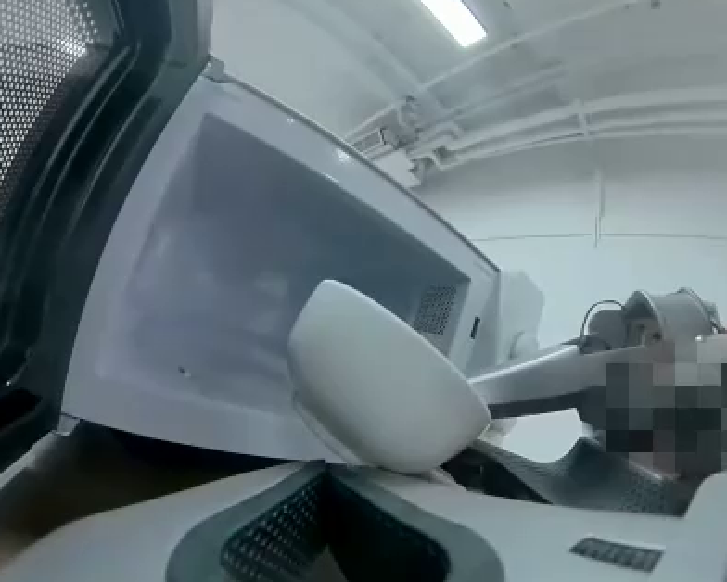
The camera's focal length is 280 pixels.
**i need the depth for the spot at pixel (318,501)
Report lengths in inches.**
3.3

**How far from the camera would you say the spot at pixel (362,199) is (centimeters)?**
21.7

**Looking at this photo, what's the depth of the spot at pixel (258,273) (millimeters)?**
429

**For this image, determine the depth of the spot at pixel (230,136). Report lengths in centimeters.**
17.0

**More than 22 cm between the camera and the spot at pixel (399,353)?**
nope

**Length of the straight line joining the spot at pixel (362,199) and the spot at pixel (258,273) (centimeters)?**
27.3

